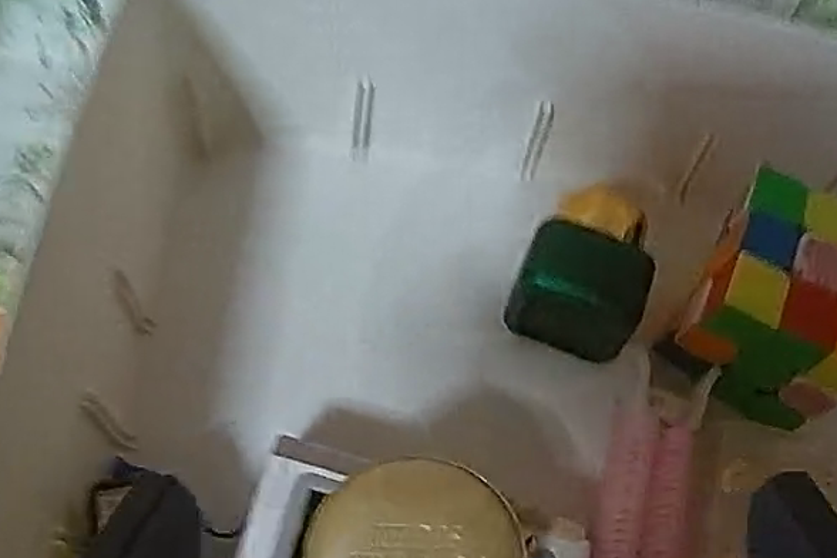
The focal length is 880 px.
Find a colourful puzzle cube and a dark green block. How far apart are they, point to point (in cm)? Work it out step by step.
Colourful puzzle cube: at (790, 309), depth ~ 23.5 cm
Dark green block: at (577, 296), depth ~ 24.9 cm
Gap across the image ~ 6.0 cm
Depth gap = 24.9 - 23.5 = 1.4 cm
Distance = sqrt(gap across the image**2 + depth gap**2) = sqrt(6.0**2 + 1.4**2) = 6.2 cm
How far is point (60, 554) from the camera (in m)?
0.193
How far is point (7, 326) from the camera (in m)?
0.166
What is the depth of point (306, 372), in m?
0.263
